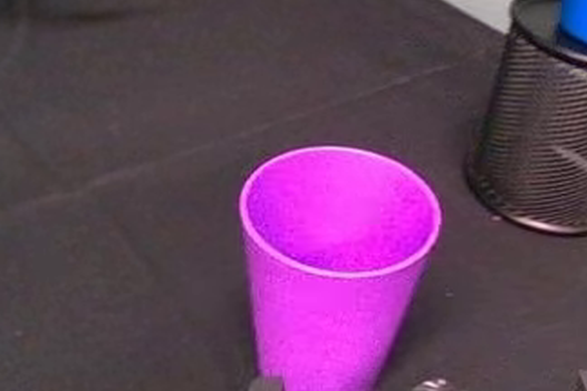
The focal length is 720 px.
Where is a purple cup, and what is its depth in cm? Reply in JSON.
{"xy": [341, 221], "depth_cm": 27.0}
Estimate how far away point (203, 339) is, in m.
0.279
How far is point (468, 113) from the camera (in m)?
0.449
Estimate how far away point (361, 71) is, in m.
0.471
